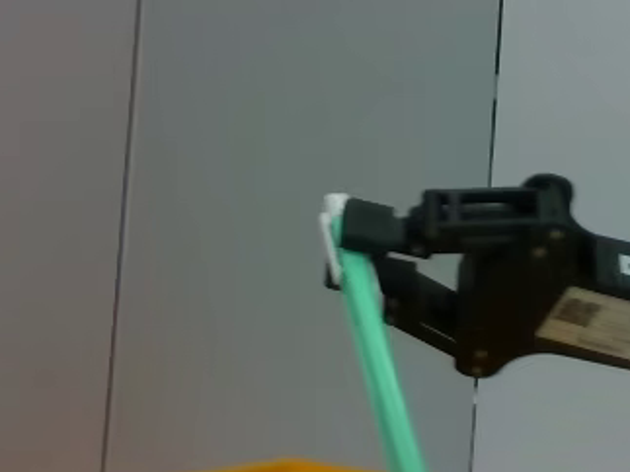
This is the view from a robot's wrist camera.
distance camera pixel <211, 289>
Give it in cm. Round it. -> Around 66 centimetres
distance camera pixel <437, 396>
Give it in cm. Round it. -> Around 87 centimetres
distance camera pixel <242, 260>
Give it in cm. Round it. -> Around 68 centimetres
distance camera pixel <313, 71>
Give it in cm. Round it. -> Around 73 centimetres
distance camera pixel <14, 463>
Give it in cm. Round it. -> Around 56 centimetres
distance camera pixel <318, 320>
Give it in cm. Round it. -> Around 75 centimetres
